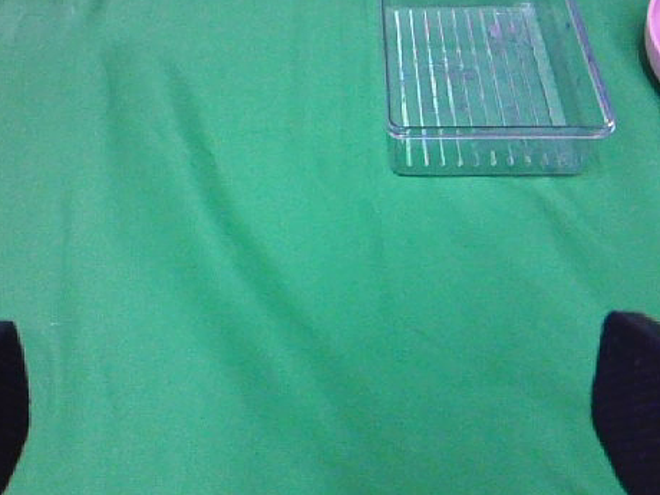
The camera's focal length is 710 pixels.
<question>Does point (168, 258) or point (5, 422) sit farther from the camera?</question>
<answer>point (168, 258)</answer>
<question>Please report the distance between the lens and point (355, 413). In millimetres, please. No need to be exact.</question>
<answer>370</answer>
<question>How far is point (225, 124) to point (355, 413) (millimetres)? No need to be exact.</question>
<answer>219</answer>
